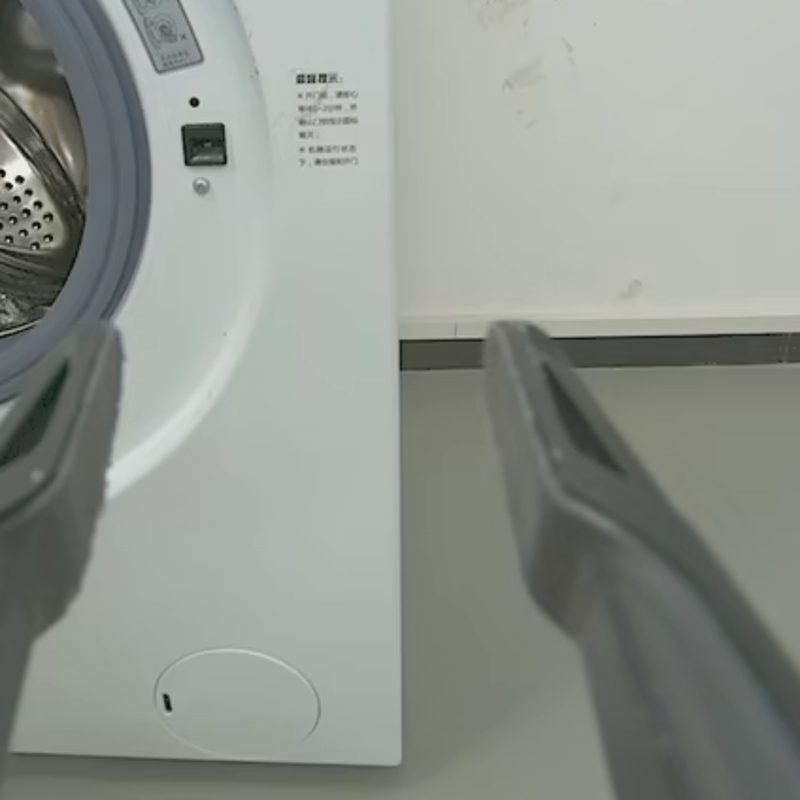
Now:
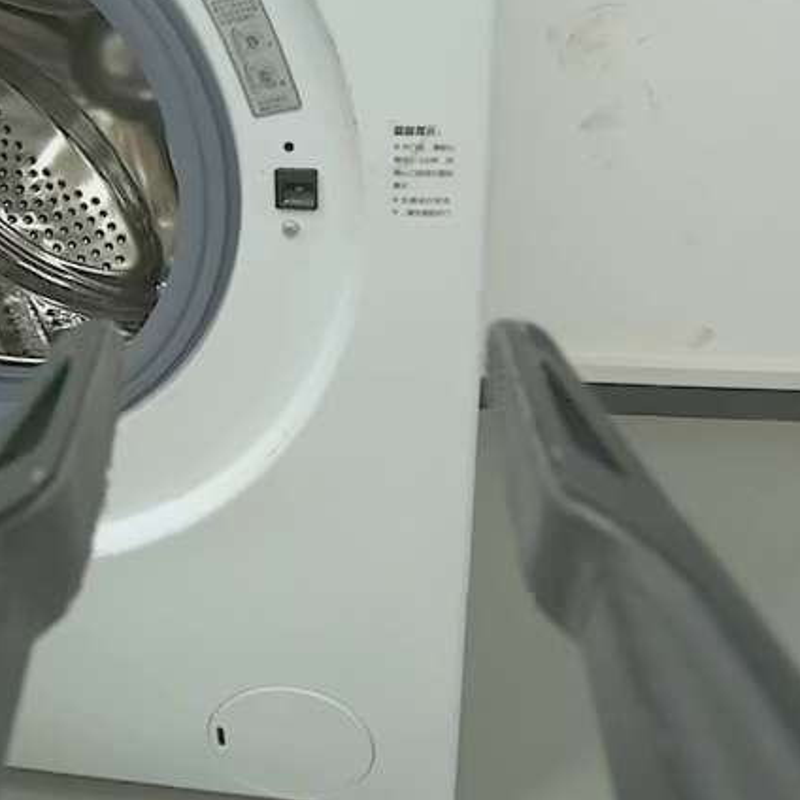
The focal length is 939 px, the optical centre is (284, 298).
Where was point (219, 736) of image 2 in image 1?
[166, 703]
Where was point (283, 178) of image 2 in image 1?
[191, 134]
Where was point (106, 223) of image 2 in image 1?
[32, 202]
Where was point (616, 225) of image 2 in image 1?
[542, 182]
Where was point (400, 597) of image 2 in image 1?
[335, 549]
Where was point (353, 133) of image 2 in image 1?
[257, 84]
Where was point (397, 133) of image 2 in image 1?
[299, 81]
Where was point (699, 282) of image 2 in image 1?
[624, 234]
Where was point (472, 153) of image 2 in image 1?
[376, 101]
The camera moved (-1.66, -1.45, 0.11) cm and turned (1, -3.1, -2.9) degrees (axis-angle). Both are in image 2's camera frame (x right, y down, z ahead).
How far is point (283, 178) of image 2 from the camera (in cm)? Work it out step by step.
Same point in image 1: (191, 134)
Lens distortion: small
Corrected for the turn = (191, 134) rotated by (-1, 3.1, 2.9) degrees = (250, 148)
Disparity in x = 250 - 283 = -33 px
Pixels from centre = 250 - 284 = -34 px
Depth = (focal length * move right - pixels from centre * move ahead) / disparity = (939 * (-1.66) - (-34) * 0.11) / (-33) = (-1558.74 - (-3.74)) / (-33) = -1555 / (-33) = 47.1 cm
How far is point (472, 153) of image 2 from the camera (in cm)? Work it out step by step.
Same point in image 1: (376, 101)
Lens distortion: small
Corrected for the turn = (376, 101) rotated by (-1, 3.1, 2.9) degrees = (437, 123)
Disparity in x = 437 - 472 = -35 px
Pixels from centre = 437 - 284 = 153 px
Depth = (focal length * move right - pixels from centre * move ahead) / disparity = (939 * (-1.66) - 153 * 0.11) / (-35) = (-1558.74 - 16.83) / (-35) = -1575.57 / (-35) = 45.0 cm
